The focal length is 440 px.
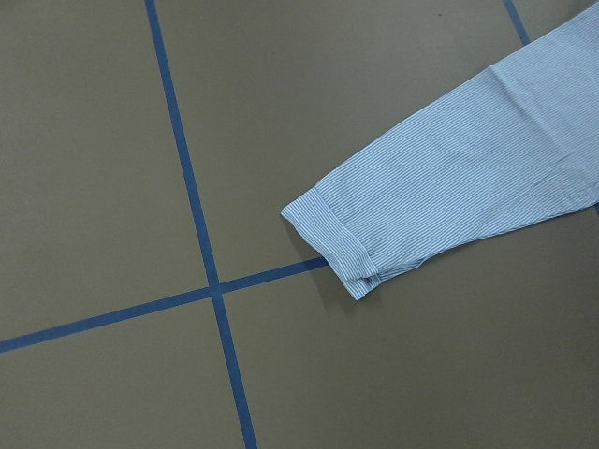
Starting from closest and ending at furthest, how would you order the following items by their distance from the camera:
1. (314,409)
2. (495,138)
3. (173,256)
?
1. (314,409)
2. (173,256)
3. (495,138)

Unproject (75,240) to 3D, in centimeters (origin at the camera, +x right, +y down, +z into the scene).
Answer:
(-21.2, 1.3, 41.1)

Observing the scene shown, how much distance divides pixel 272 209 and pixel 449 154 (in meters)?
0.192

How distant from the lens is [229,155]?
440 mm

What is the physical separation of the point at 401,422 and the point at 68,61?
0.487m

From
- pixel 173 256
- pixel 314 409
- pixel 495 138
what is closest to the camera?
pixel 314 409

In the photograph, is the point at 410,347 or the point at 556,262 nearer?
the point at 410,347

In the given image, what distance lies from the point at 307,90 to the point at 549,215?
28.1cm

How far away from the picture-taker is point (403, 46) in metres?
0.482

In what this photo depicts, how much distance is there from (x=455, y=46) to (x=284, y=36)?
191 millimetres

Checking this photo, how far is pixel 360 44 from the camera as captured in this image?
18.90 inches

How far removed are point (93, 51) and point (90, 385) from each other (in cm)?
33.7

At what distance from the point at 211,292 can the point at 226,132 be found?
0.163 m

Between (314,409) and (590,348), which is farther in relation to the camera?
(590,348)

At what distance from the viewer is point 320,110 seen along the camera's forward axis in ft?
1.503

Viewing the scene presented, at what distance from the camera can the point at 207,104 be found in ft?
1.485

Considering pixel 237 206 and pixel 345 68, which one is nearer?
pixel 237 206

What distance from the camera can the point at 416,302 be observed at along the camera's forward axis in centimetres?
41.6

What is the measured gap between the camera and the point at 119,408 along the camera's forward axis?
0.378m

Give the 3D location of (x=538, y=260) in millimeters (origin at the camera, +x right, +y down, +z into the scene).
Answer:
(237, 33, 432)

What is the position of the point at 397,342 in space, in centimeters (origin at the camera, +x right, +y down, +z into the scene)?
(9.1, 10.8, 40.5)

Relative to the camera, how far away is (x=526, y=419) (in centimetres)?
39.4

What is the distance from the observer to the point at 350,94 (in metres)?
0.464
